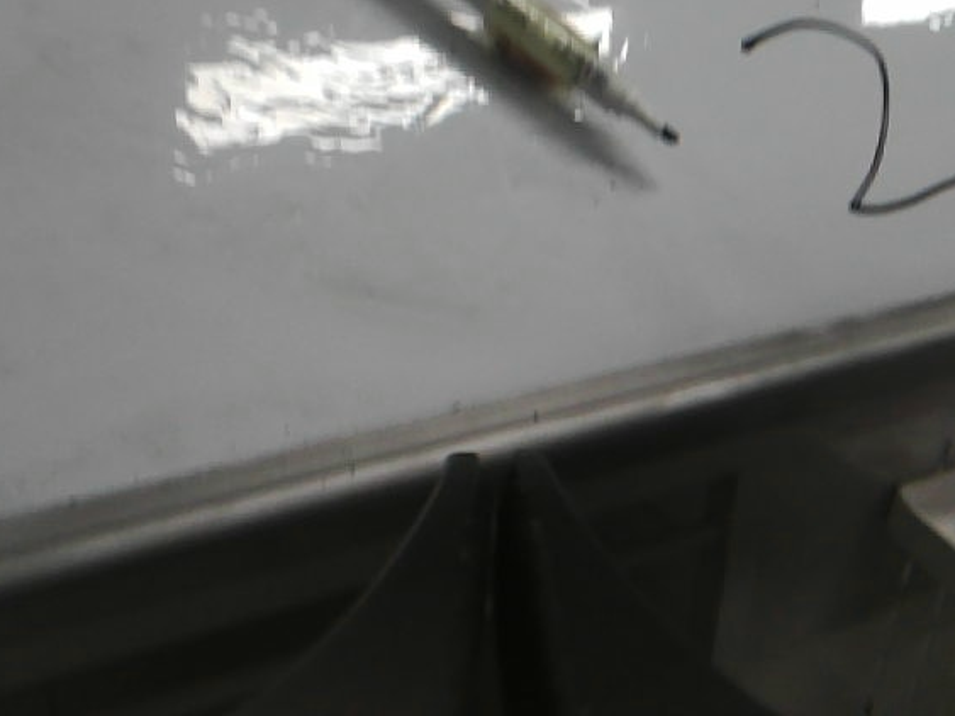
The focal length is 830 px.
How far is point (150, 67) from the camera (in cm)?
27.0
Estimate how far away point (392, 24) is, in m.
0.299
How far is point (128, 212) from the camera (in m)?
0.254
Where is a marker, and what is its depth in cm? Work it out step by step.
Position in the image: (524, 27)
Opposite edges: (504, 52), (540, 2)
Size in the image = √((540 - 504)² + (52 - 2)²) = 62 px
Real size ≈ 2.1 cm
Depth = focal length × real size / size in the image = 830 × 2.1 / 62 = 28.1 cm
